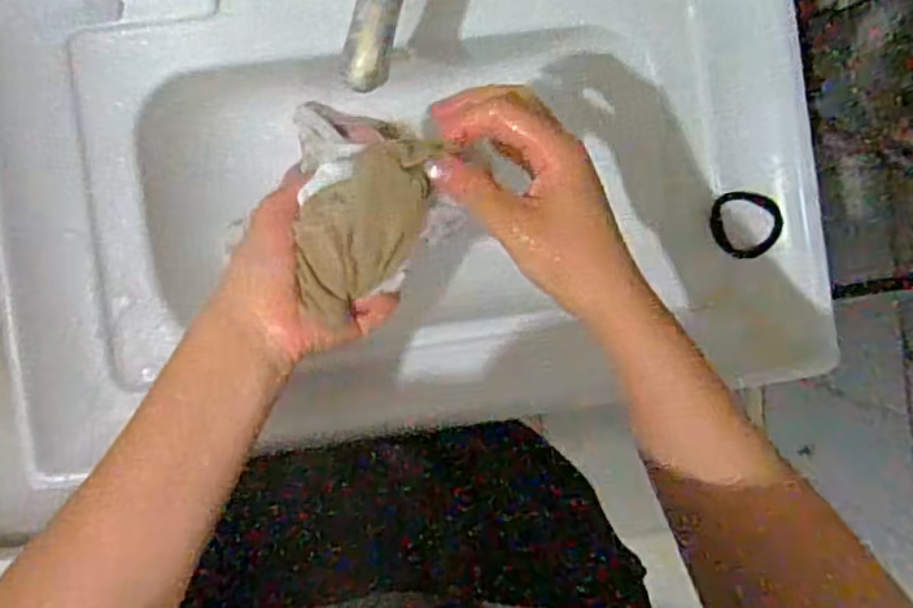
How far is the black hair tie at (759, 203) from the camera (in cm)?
54.9
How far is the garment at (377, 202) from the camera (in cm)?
36.5
